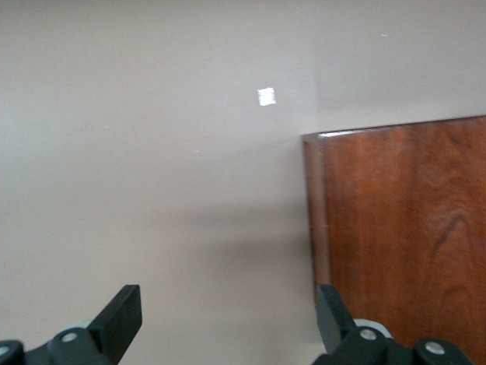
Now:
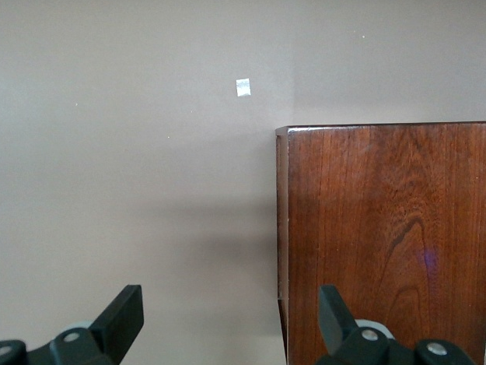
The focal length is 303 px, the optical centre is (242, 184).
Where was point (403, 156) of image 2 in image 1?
[441, 154]
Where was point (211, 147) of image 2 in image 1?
[238, 157]
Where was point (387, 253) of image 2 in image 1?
[431, 253]
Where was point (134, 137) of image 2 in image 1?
[163, 153]
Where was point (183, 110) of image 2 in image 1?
[209, 123]
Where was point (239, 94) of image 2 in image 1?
[263, 104]
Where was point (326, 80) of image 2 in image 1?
[349, 82]
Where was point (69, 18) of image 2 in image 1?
[96, 45]
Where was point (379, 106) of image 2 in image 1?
[405, 103]
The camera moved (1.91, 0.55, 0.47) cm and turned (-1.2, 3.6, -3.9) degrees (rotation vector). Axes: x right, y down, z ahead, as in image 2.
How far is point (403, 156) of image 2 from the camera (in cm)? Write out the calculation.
In image 1: (441, 154)
Lens distortion: small
Without the rotation = (441, 154) rotated by (1.2, -3.6, 3.9) degrees = (417, 161)
Shift in x = 417 - 403 = 14 px
Pixels from centre = 417 - 242 = 175 px
Depth = (focal length · move right - pixels from centre · move ahead) / shift = (303 · 1.91 - 175 · 0.47) / 14 = (578.73 - 82.25) / 14 = 496.48 / 14 = 35.5 cm
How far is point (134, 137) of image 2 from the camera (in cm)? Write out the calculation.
In image 1: (163, 153)
Lens distortion: small
Without the rotation = (163, 153) rotated by (1.2, -3.6, 3.9) degrees = (145, 140)
Shift in x = 145 - 134 = 11 px
Pixels from centre = 145 - 242 = -97 px
Depth = (focal length · move right - pixels from centre · move ahead) / shift = (303 · 1.91 - (-97) · 0.47) / 11 = (578.73 - (-45.59)) / 11 = 624.32 / 11 = 56.8 cm
